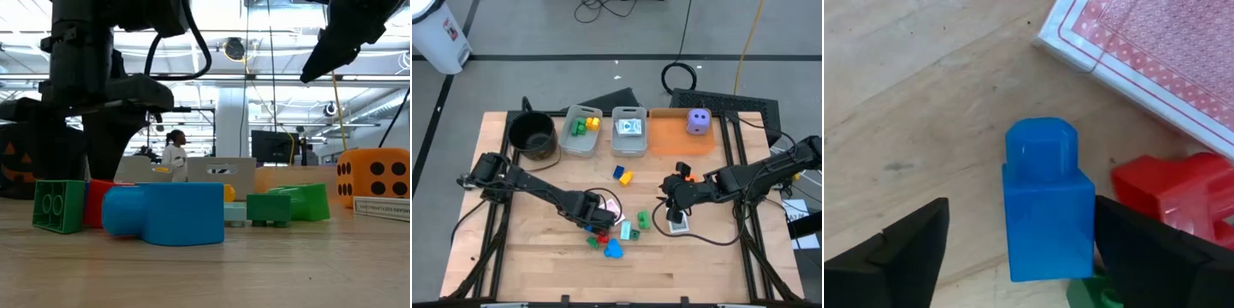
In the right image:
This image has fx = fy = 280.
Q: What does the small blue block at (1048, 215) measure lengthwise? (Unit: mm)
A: Approx. 62 mm
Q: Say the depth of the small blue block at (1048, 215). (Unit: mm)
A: Approx. 99 mm
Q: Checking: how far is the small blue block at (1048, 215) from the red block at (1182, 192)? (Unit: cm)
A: Approx. 4.6 cm
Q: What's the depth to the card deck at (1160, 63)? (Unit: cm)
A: Approx. 9.4 cm
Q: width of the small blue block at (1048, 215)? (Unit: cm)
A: Approx. 3.2 cm
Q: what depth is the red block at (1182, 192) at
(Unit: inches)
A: Approx. 3.7 in
